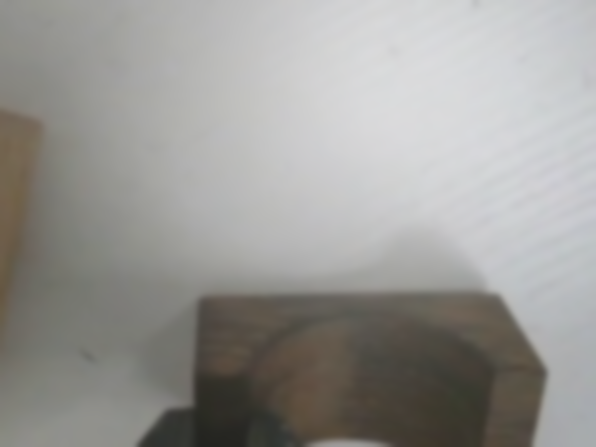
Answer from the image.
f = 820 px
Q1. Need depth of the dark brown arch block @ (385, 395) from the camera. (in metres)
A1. 0.158

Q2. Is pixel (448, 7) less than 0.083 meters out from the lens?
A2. no

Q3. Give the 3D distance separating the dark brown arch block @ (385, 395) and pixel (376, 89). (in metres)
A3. 0.057

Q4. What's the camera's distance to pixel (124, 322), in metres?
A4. 0.159

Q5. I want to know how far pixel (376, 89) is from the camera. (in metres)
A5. 0.148

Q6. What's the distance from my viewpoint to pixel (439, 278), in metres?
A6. 0.164

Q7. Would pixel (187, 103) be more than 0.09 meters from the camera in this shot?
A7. yes

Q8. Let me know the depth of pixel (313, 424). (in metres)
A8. 0.159

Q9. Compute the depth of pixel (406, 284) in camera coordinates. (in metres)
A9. 0.164

